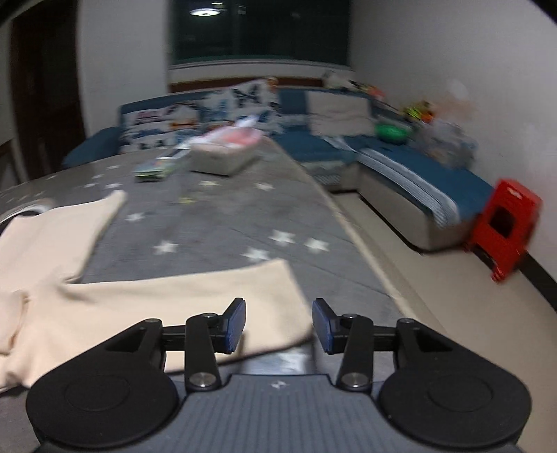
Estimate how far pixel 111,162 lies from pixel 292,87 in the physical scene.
~1.91 m
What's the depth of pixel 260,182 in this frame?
~0.40 m
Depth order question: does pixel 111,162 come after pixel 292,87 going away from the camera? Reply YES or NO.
NO
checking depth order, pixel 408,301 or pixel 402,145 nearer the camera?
Pixel 408,301
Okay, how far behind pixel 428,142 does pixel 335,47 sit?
~0.87 m
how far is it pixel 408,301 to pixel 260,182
~0.28 m
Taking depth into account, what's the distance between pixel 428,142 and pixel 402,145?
~0.24 m
